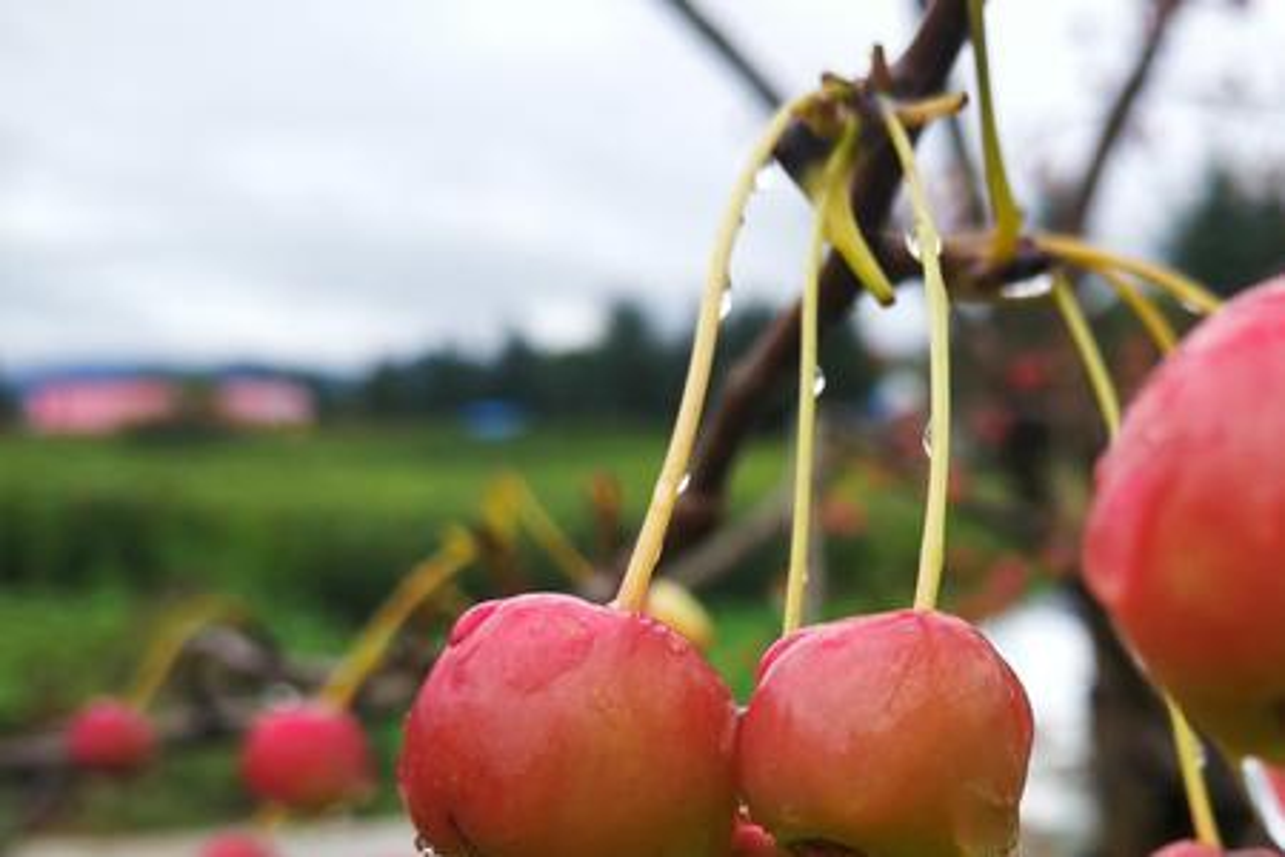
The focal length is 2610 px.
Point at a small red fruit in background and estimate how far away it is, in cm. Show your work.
Pixel: (306, 758)
Opposite edges: (241, 752), (372, 764)
Apparent span = √((372 - 241)² + (764 - 752)²) = 132 px
Actual span ≈ 1.9 cm
Distance from the camera = focal length × actual span / apparent span = 2610 × 1.9 / 132 = 37.6 cm
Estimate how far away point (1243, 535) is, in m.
0.190
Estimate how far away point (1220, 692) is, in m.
0.191
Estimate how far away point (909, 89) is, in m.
0.232
